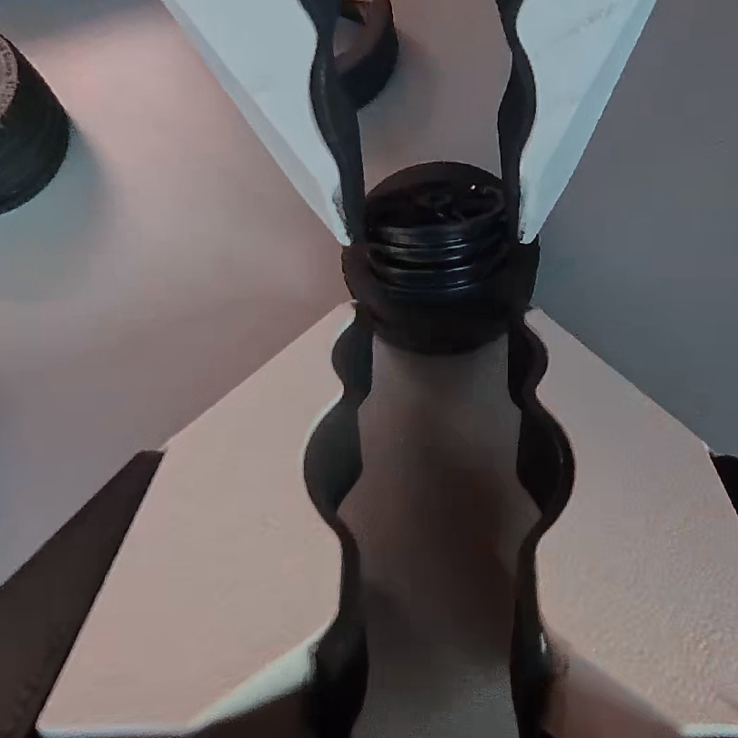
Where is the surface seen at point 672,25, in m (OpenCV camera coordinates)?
(0.080, -0.090, 0.185)

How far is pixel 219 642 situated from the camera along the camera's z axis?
0.072m

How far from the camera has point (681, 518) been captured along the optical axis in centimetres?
8.2

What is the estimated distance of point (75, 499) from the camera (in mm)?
166

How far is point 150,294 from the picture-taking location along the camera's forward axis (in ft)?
0.595

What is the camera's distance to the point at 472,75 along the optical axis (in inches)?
7.45

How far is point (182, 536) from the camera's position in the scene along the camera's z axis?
0.084m

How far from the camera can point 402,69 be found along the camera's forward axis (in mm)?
194

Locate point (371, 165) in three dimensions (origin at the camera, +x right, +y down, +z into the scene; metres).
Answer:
(0.002, -0.051, 0.184)

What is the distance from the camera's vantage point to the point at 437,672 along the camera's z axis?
0.140 m

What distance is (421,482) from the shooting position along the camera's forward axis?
6.08 inches
